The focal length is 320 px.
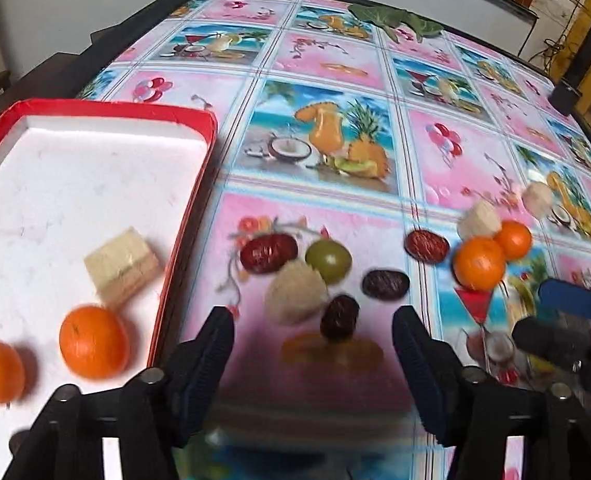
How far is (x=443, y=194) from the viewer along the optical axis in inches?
9.33

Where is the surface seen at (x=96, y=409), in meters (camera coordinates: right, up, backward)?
(-0.055, -0.046, -0.065)

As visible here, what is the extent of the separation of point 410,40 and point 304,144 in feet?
1.196

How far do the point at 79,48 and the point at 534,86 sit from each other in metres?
1.865

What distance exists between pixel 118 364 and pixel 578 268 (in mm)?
369

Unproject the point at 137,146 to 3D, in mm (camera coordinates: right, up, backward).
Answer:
(-121, 70, -214)

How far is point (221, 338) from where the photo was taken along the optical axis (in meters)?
0.099

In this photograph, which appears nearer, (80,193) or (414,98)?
(80,193)

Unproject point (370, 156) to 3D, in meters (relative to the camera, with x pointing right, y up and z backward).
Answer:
(0.060, 0.068, -0.248)

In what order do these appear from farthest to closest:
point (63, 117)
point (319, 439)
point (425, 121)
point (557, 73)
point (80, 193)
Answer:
point (557, 73) → point (425, 121) → point (63, 117) → point (80, 193) → point (319, 439)

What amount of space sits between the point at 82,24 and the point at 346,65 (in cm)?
155.8

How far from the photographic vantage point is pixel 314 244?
176 mm

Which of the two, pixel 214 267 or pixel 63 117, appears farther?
pixel 63 117

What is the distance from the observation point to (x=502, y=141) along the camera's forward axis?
0.301 meters

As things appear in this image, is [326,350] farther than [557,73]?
No

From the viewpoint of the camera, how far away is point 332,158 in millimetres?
240

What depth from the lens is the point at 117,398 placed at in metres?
0.071

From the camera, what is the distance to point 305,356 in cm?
15.8

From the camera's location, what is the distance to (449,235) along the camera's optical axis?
0.706 feet

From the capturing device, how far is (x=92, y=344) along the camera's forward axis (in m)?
0.112

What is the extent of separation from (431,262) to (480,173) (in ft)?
0.441

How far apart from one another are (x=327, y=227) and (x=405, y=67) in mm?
295

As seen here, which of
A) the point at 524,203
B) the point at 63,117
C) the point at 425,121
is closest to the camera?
the point at 63,117
